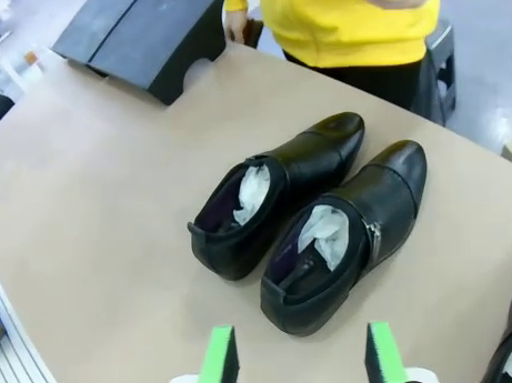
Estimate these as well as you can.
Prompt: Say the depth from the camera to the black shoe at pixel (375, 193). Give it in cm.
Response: About 41.1 cm

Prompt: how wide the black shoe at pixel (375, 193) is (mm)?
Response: About 89 mm

